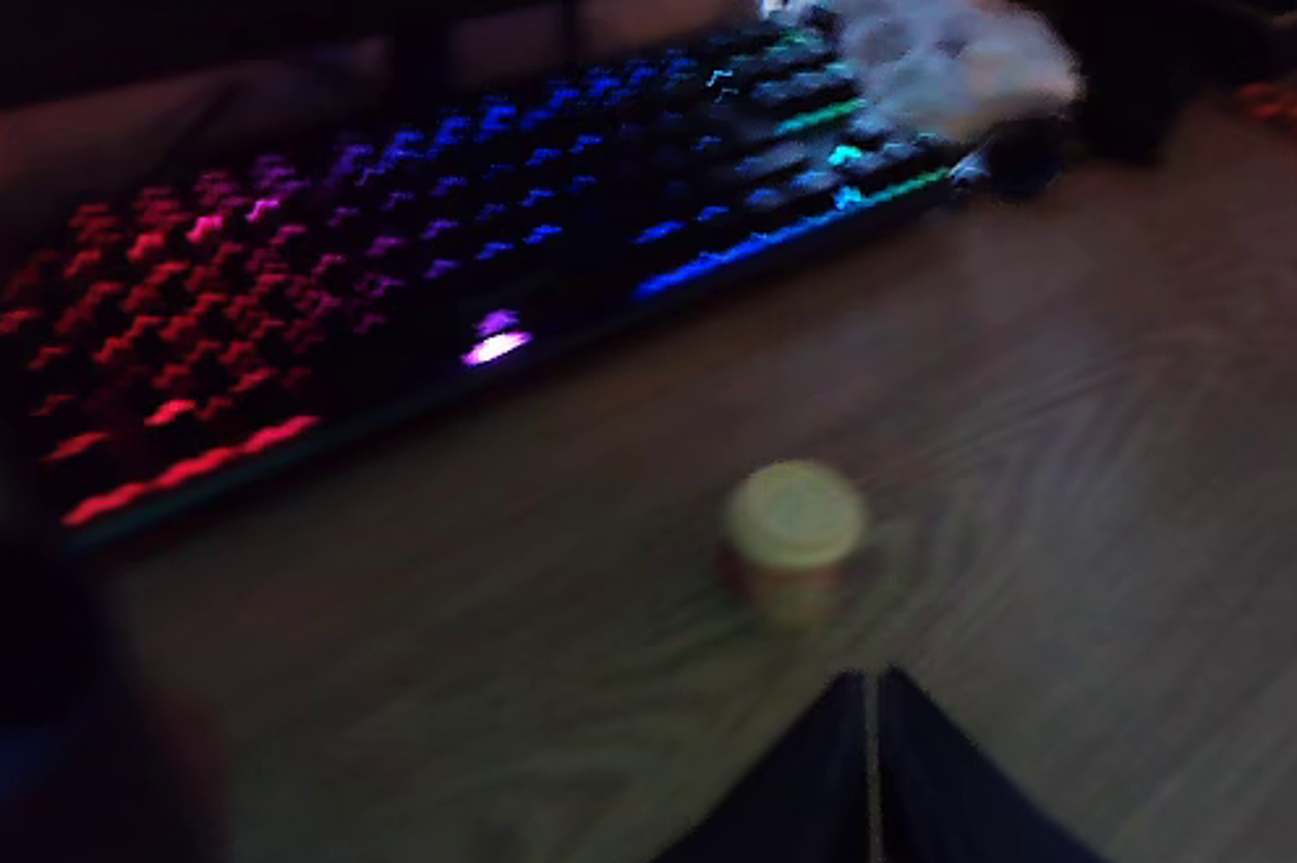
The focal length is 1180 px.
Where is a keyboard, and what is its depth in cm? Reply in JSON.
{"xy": [241, 317], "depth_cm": 35.9}
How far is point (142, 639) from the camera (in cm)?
32.0
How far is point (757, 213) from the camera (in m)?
0.436
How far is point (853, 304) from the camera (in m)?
0.460
